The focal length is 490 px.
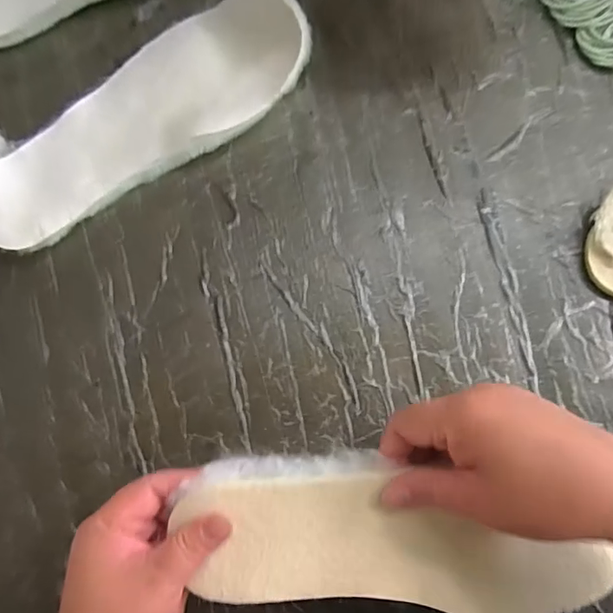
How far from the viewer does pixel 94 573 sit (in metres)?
0.223

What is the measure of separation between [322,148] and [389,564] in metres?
0.294

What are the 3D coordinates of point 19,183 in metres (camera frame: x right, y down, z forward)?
(-0.209, -0.084, 0.366)

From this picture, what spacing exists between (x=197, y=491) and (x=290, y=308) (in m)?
0.154

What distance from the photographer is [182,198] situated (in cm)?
38.6

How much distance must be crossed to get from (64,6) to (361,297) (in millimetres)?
321

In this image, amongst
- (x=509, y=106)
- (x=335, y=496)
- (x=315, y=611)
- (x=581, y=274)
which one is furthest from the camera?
(x=509, y=106)

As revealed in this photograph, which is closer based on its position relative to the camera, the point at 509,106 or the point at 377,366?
the point at 377,366

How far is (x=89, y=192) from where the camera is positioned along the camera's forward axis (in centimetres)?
37.9

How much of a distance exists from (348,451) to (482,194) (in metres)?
0.217

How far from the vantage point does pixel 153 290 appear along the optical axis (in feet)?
1.212

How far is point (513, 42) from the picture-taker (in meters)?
0.409

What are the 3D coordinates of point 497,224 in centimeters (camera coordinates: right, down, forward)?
(13.3, -5.2, 37.3)

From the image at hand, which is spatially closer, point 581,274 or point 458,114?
point 581,274

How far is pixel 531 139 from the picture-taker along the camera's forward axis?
1.281ft

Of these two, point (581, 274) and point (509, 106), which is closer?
point (581, 274)

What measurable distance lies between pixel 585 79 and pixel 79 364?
419 millimetres

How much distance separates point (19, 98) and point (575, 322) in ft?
1.476

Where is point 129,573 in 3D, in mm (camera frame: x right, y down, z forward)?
(-91, 138, 223)

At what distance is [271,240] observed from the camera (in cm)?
37.8

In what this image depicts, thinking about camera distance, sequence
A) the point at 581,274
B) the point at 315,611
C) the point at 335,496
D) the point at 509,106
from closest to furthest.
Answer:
1. the point at 335,496
2. the point at 315,611
3. the point at 581,274
4. the point at 509,106

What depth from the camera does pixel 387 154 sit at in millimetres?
391

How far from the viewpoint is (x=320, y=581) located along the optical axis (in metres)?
0.244
